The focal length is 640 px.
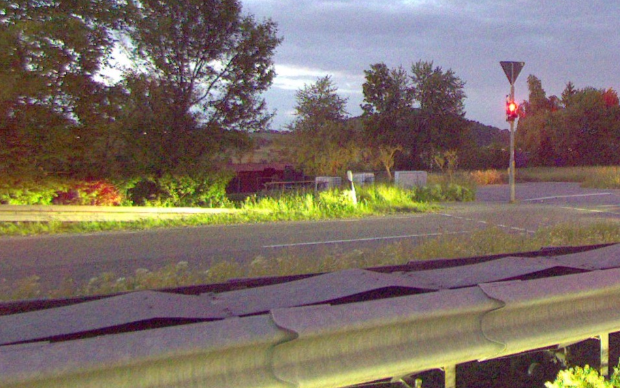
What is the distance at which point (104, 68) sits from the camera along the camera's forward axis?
1705cm

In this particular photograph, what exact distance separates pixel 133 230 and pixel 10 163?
17.9ft

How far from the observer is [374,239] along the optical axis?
10.9 m

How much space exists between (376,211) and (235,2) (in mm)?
7498

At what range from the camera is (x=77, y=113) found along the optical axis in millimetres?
17213

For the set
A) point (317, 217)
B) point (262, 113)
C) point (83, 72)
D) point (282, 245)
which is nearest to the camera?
point (282, 245)

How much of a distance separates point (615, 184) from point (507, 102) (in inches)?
511

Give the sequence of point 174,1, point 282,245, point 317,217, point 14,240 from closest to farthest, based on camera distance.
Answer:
point 282,245
point 14,240
point 317,217
point 174,1

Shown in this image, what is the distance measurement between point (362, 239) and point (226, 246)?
2.22 meters

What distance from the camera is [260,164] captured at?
2613 inches

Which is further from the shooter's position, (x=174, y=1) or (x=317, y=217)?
(x=174, y=1)

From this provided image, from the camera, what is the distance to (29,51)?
17.2m

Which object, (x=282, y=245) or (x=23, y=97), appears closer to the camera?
(x=282, y=245)

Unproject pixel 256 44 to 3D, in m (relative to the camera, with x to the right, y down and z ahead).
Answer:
(-1.39, -3.91, 17.75)

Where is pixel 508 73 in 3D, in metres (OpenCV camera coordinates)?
(6.28, -3.65, 19.57)

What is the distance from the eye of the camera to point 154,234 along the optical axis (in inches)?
513

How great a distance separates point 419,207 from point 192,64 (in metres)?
8.07

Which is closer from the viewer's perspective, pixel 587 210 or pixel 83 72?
pixel 587 210

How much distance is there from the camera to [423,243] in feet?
33.5

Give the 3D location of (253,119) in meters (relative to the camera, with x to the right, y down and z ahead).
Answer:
(-1.56, -2.09, 19.04)

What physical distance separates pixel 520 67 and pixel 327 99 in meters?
56.3

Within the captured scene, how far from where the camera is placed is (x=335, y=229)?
12844 millimetres

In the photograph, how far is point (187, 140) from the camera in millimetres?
18576
